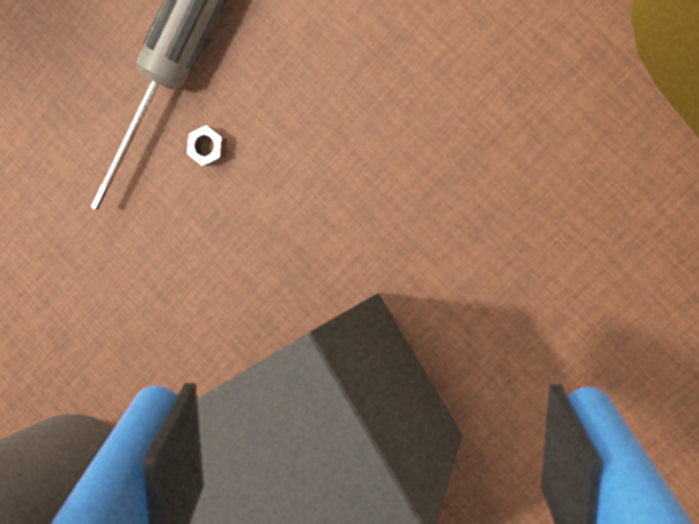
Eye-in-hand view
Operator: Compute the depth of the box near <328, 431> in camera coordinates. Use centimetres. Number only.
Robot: 18.8
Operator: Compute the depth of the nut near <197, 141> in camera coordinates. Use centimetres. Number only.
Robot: 28.4
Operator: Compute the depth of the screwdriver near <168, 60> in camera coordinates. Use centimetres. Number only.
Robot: 26.9
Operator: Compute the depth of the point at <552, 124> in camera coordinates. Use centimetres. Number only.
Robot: 25.6
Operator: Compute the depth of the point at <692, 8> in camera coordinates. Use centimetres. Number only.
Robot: 17.6
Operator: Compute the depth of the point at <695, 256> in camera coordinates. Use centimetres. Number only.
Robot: 24.8
